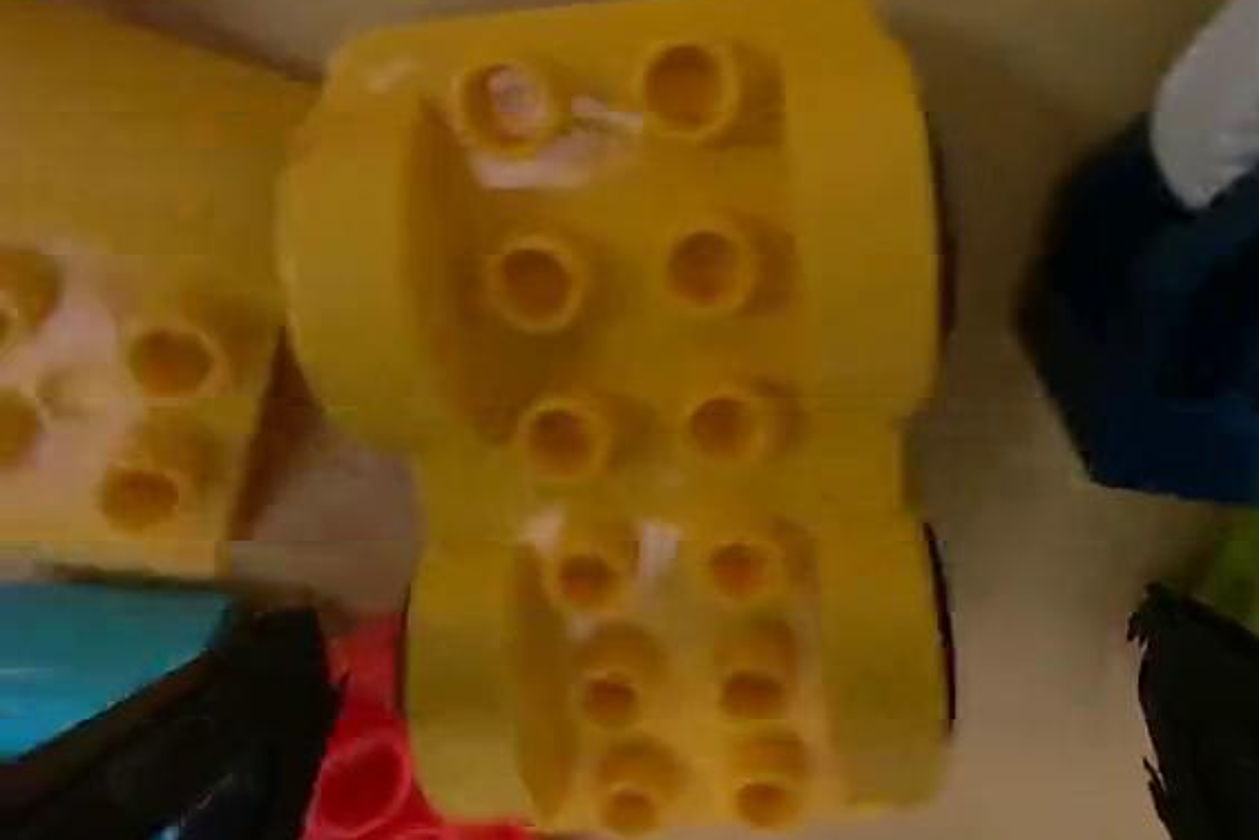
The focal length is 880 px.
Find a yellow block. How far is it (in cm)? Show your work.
Pixel: (612, 246)
Edges: (401, 447), (925, 390)
Apparent span = sqrt((925 - 401)^2 + (447 - 390)^2) = 527 px
Actual span ≈ 5.3 cm
Depth = focal length * actual span / apparent span = 880 * 5.3 / 527 = 8.9 cm
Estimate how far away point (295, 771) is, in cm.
8.7
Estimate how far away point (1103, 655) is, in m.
0.126
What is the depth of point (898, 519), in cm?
9.3
